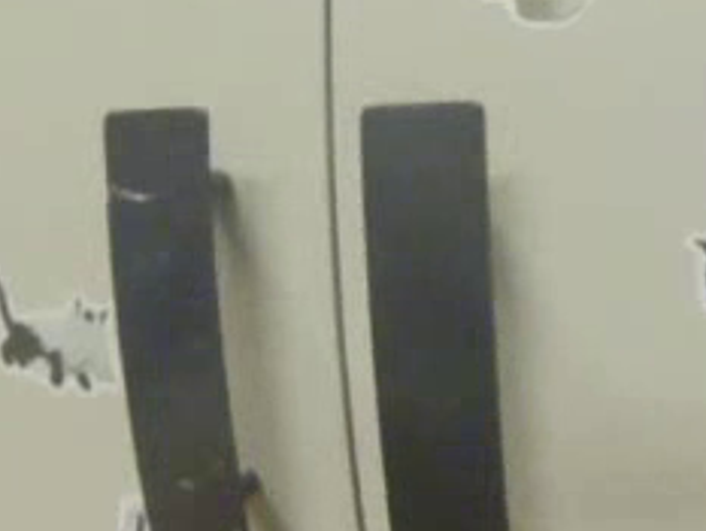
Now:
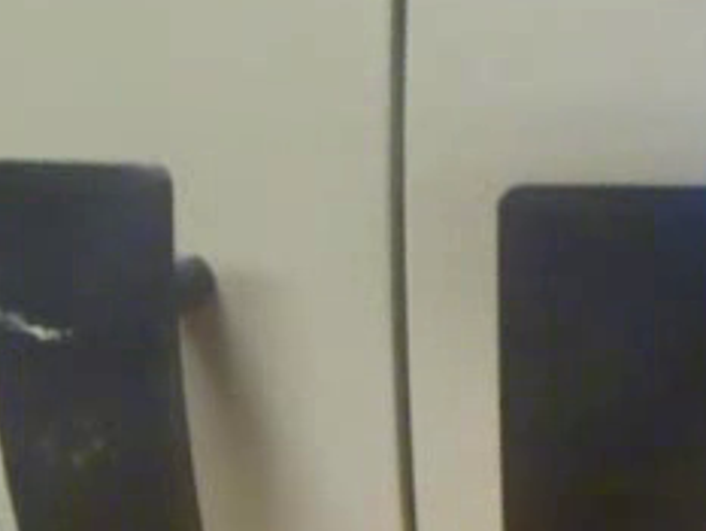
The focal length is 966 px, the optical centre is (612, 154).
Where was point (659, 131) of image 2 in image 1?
[468, 82]
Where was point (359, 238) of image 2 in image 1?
[311, 150]
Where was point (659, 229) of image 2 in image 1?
[433, 119]
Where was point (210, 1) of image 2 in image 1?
[226, 22]
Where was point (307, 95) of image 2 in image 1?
[281, 72]
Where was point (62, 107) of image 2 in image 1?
[142, 86]
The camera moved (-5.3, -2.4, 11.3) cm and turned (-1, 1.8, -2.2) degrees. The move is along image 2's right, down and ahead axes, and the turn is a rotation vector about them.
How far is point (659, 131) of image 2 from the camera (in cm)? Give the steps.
In image 1: (468, 82)
Lens distortion: too large to triangulate
Depth ~ 14.4 cm
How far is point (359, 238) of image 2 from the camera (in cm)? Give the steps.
In image 1: (311, 150)
Lens distortion: too large to triangulate
Depth ~ 14.7 cm
